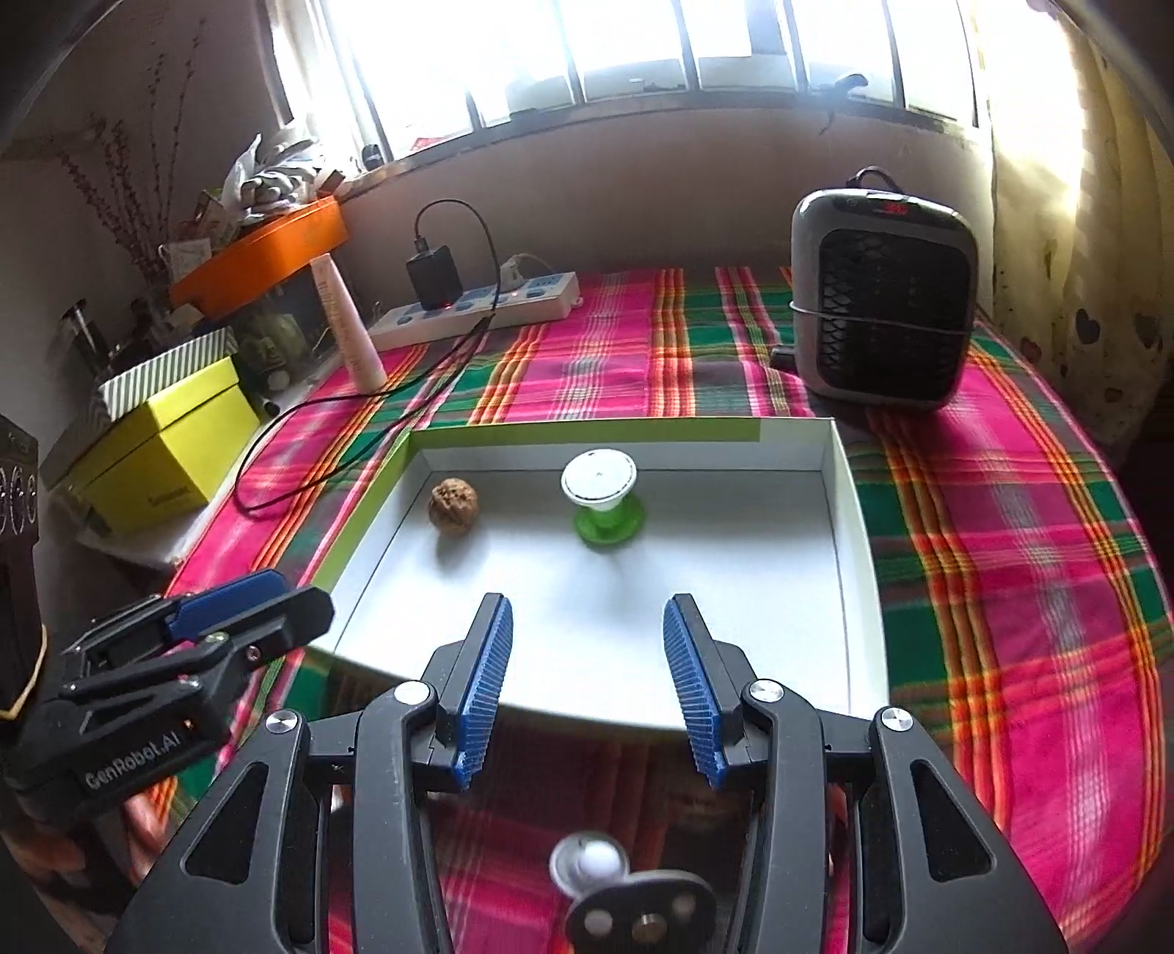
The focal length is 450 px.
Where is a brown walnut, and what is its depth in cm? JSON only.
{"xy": [453, 502], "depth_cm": 22.7}
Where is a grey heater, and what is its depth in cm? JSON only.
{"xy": [880, 308], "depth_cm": 19.5}
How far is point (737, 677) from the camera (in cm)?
8.4
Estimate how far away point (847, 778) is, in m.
0.062
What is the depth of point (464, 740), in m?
0.071
